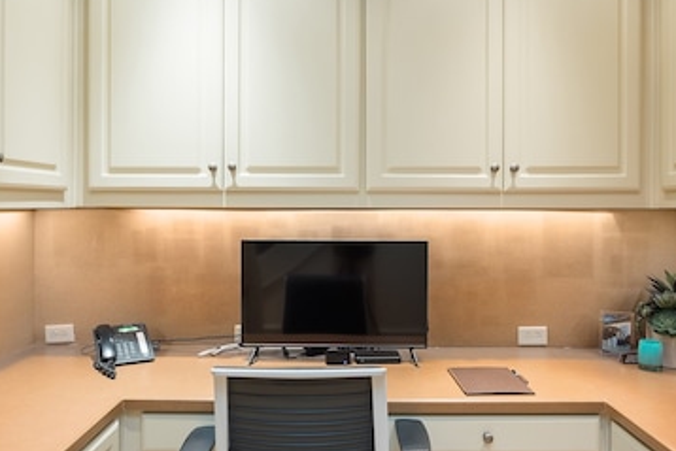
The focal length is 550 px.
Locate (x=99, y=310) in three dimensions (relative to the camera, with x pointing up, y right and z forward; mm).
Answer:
(-356, -1001, 2353)

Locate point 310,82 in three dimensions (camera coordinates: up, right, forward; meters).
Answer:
(0.51, -0.09, 1.96)

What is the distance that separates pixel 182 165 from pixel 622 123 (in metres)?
1.58

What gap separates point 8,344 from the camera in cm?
216

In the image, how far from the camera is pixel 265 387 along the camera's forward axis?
55.2 inches

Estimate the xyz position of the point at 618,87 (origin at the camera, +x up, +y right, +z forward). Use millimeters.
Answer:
(496, 1008, 1937)

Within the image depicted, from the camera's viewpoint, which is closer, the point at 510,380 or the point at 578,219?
the point at 510,380

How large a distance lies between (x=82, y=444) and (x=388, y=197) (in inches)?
47.2

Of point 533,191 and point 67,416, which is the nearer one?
point 67,416

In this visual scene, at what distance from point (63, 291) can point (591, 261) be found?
2.22m

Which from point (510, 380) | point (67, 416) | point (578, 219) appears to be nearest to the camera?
point (67, 416)

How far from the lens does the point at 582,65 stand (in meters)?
1.93

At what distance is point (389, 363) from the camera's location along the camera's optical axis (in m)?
2.09

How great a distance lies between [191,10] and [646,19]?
163cm

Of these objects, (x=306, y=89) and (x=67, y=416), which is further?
(x=306, y=89)

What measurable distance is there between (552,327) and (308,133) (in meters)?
1.29

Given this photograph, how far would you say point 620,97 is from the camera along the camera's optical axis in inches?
76.3

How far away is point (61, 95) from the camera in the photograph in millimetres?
1926

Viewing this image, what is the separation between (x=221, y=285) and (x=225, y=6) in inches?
43.3

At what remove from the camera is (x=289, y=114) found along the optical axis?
1963mm

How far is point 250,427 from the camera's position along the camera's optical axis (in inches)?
56.0

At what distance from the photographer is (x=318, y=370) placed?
1362 mm

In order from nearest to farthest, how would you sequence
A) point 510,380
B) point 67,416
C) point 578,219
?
point 67,416 < point 510,380 < point 578,219
